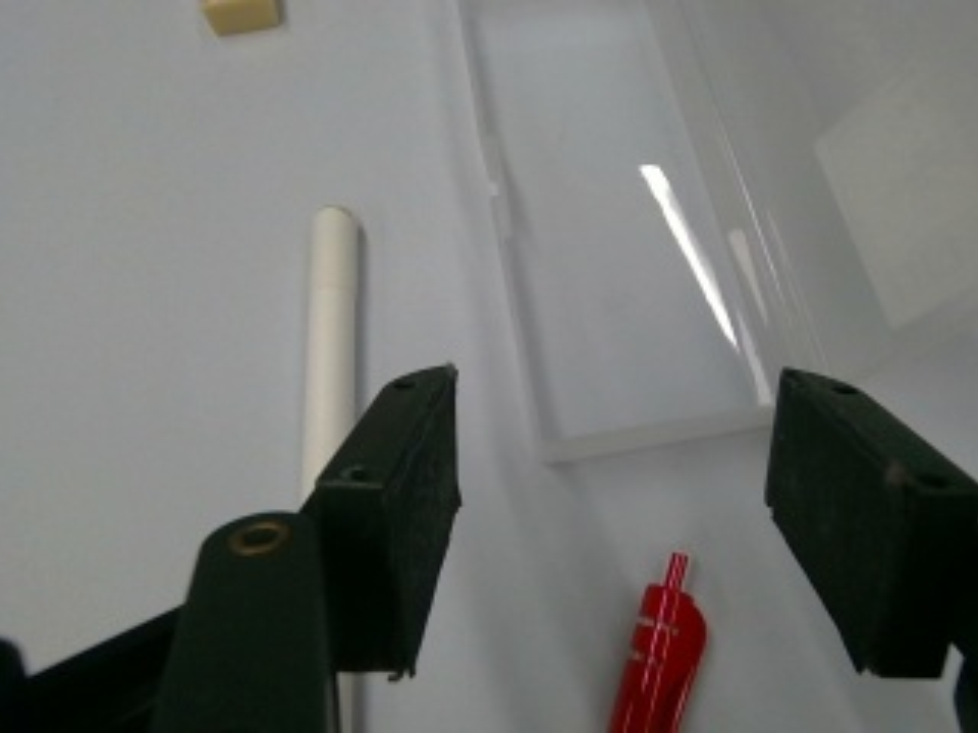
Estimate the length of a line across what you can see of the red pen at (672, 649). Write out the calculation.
Real size ~ 1.5 cm
Opposite edges: (635, 640), (697, 656)
Size in the image = sqrt((697 - 635)**2 + (656 - 640)**2) = 64 px
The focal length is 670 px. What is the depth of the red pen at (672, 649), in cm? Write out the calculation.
Depth = focal length * real size / size in the image = 670 * 1.5 / 64 = 15.7 cm
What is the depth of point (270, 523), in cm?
6.8
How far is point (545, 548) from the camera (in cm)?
16.9
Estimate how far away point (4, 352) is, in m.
0.190
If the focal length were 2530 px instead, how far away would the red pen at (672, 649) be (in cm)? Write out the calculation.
Depth = focal length * real size / size in the image = 2530 * 1.5 / 64 = 59.3 cm
